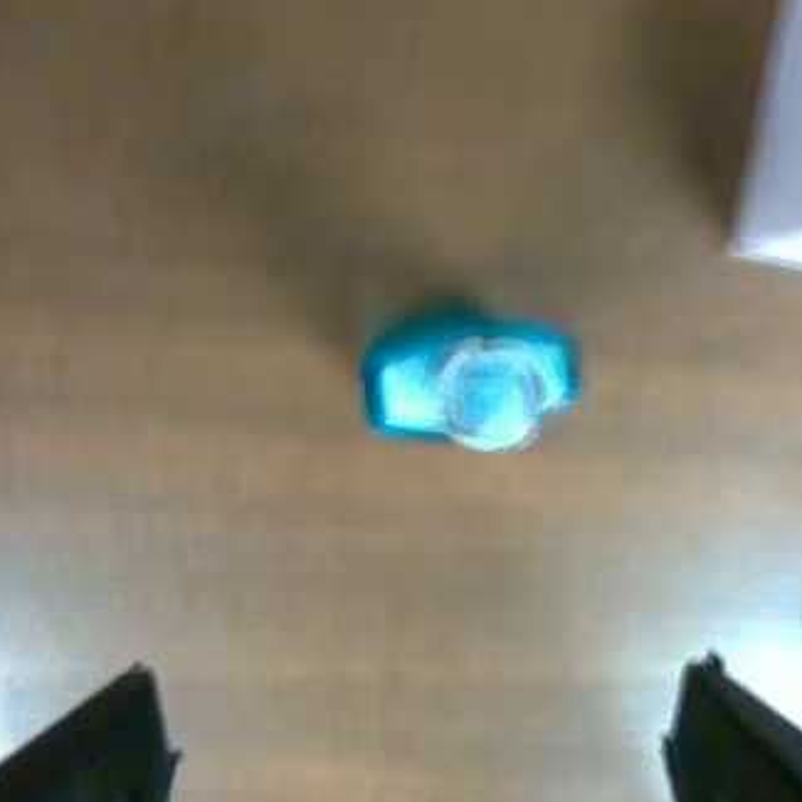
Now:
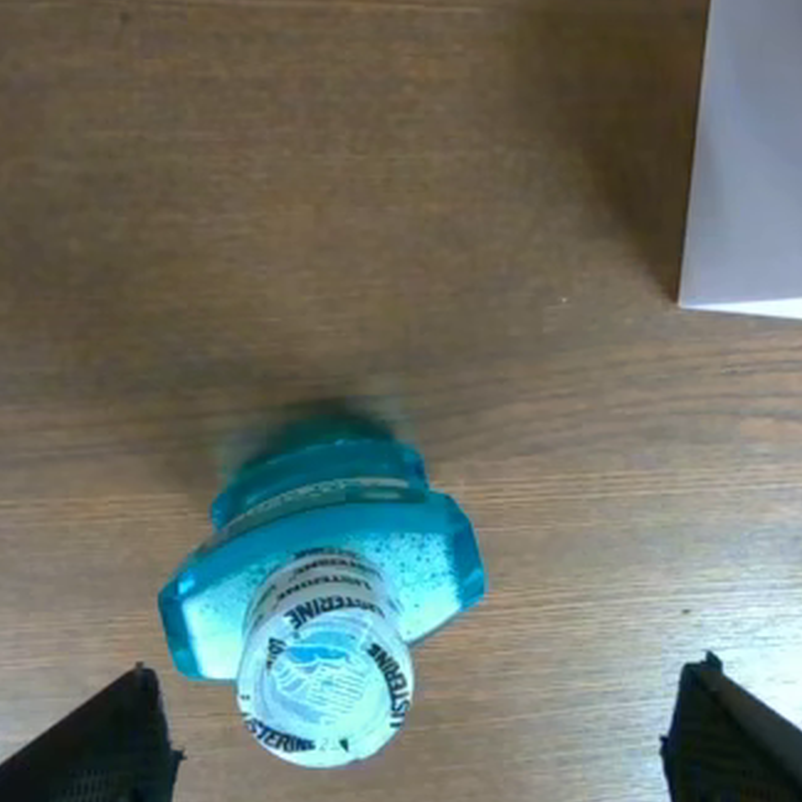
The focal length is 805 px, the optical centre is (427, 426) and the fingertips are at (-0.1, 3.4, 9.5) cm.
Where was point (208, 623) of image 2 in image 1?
[396, 381]
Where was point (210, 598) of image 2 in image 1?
[399, 366]
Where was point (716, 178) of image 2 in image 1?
[774, 136]
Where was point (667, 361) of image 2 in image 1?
[715, 297]
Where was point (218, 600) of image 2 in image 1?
[404, 367]
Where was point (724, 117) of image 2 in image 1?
[782, 94]
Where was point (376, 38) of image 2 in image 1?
[515, 9]
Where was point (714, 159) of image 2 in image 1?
[772, 121]
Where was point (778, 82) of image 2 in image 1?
out of view
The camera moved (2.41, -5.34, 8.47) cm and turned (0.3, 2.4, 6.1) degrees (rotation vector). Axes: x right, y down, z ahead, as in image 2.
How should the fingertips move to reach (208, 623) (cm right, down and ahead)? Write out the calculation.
In image 1: (396, 381)
Lens distortion: small
With the camera's turn undone = (396, 381) rotated by (-0.3, -2.4, -6.1) degrees = (358, 390)
Parallax in y = 390 - 623 = -233 px
Pixels from centre = 390 - 426 = -36 px
Depth = (focal length * move down - pixels from centre * move ahead) / parallax = (805 * (-5.34) - (-36) * 8.47) / (-233) = (-4298.7 - (-304.92)) / (-233) = -3993.78 / (-233) = 17.1 cm
Right of the camera = (x - centre x) * depth / focal length = (208 - 427) * 17.1 / 805 = -4.7 cm
Down from the camera = (y - centre y) * depth / focal length = (623 - 426) * 17.1 / 805 = 4.2 cm
Offset = (right, down, depth) - fingertips = (-4.7, 4.2, 17.1) - (-0.1, 3.4, 9.5) = (-4.6, 0.8, 7.6) cm
Would the fingertips close on that exact spot? no
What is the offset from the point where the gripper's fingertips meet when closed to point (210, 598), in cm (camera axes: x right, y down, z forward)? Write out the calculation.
In image 1: (399, 366)
Lens distortion: small
With the camera's turn undone = (399, 366) rotated by (-0.3, -2.4, -6.1) degrees = (359, 375)
Parallax in y = 375 - 598 = -223 px
Pixels from centre = 375 - 426 = -51 px
Depth = (focal length * move down - pixels from centre * move ahead) / parallax = (805 * (-5.34) - (-51) * 8.47) / (-223) = (-4298.7 - (-431.97)) / (-223) = -3866.73 / (-223) = 17.3 cm
Right of the camera = (x - centre x) * depth / focal length = (210 - 427) * 17.3 / 805 = -4.7 cm
Down from the camera = (y - centre y) * depth / focal length = (598 - 426) * 17.3 / 805 = 3.7 cm
Offset = (right, down, depth) - fingertips = (-4.7, 3.7, 17.3) - (-0.1, 3.4, 9.5) = (-4.6, 0.3, 7.8) cm
Would the fingertips close on that exact spot? no
